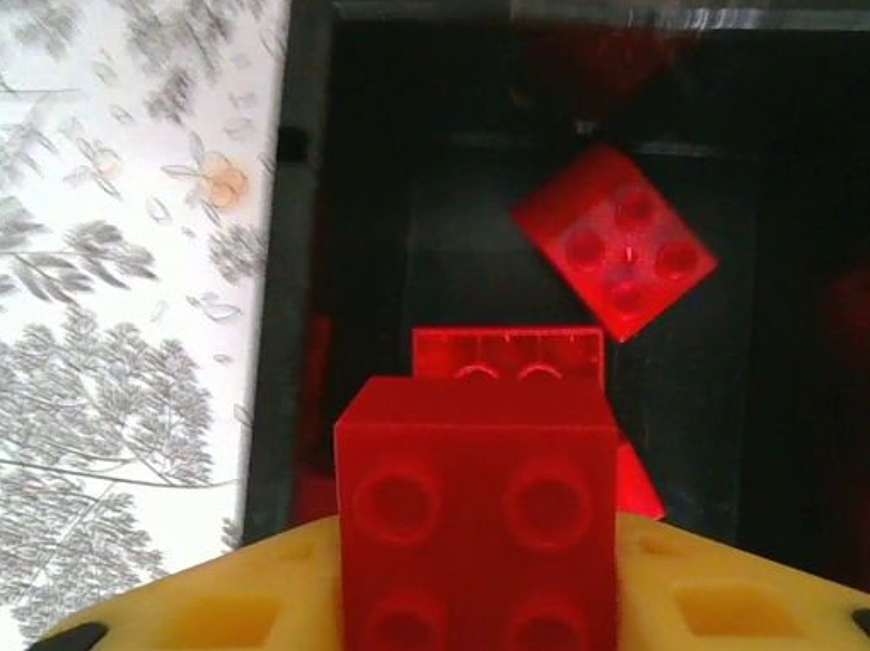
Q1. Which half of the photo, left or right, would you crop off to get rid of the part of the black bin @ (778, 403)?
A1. Right

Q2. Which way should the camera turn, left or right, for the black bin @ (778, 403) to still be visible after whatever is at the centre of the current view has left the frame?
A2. Right

